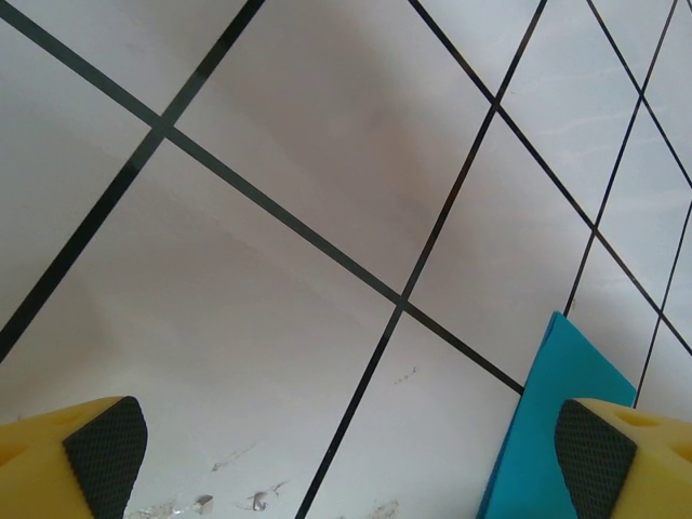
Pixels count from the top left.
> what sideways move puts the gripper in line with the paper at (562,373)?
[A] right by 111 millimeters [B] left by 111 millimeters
A
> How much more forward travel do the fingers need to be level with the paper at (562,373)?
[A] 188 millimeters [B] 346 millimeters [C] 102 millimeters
C
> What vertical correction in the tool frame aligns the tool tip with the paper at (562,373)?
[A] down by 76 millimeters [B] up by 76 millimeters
A
